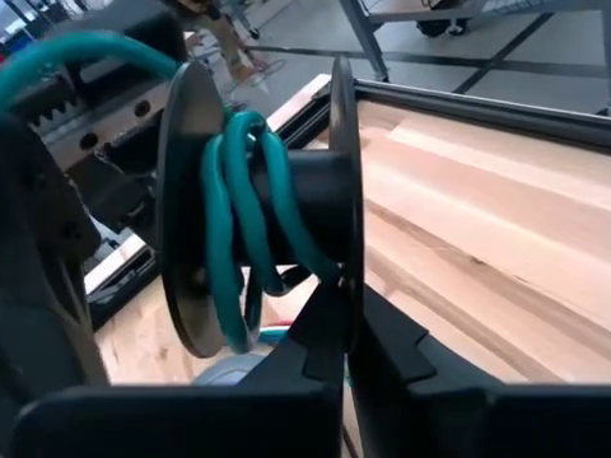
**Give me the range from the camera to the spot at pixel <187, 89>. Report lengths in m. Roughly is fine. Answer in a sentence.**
From the viewpoint of this photo, the spot at pixel <187, 89> is 0.10 m away.

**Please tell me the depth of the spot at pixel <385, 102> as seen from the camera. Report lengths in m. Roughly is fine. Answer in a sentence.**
From where the picture was taken, the spot at pixel <385, 102> is about 0.60 m away.

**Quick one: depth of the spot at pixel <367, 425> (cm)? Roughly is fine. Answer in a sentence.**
The z-distance from the camera to the spot at pixel <367, 425> is 8 cm.

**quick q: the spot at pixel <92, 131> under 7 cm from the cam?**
nope

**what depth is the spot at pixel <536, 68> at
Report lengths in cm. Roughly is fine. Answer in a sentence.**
In this image, the depth of the spot at pixel <536, 68> is roughly 177 cm.

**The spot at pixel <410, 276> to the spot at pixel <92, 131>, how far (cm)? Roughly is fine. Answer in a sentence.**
The 3D distance between the spot at pixel <410, 276> and the spot at pixel <92, 131> comes to 30 cm.

